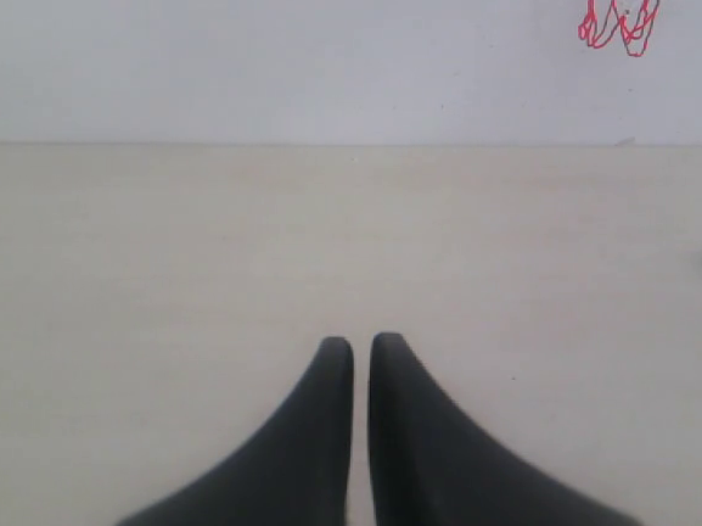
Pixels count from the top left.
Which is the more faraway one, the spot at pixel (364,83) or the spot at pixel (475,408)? spot at pixel (364,83)
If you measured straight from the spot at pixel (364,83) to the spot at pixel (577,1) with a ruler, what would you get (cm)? 22.9
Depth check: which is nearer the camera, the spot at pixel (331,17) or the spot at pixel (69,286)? spot at pixel (69,286)
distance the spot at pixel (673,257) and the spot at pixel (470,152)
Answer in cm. 25.7
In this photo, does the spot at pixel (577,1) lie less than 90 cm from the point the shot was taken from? yes
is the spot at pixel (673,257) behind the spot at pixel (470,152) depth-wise no
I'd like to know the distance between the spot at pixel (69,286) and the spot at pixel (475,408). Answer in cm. 31.0
